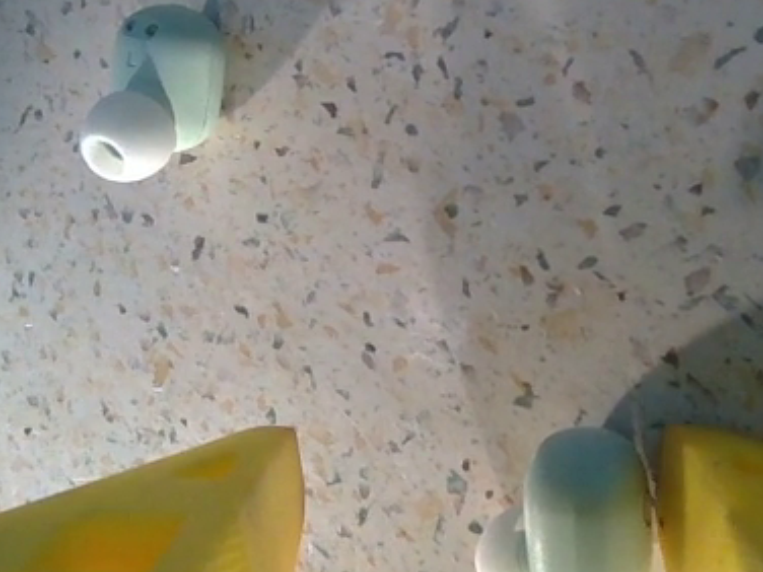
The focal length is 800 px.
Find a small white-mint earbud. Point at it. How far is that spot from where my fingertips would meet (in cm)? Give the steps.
Where the fingertips would meet: pixel (477, 467), depth ≈ 9.3 cm
Small white-mint earbud: pixel (167, 74), depth ≈ 11.0 cm
Ahead = object depth − fingertip depth = 11.0 − 9.3 = 1.7 cm
Right of the fingertips ≈ -4.3 cm
Down from the fingertips ≈ -4.8 cm
Total distance = √(ahead² + right² + down²) = √(1.7² + (-4.3)² + (-4.8)²) = 6.7 cm
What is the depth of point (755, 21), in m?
0.084
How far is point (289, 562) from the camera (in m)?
0.088
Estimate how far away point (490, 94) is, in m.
0.100
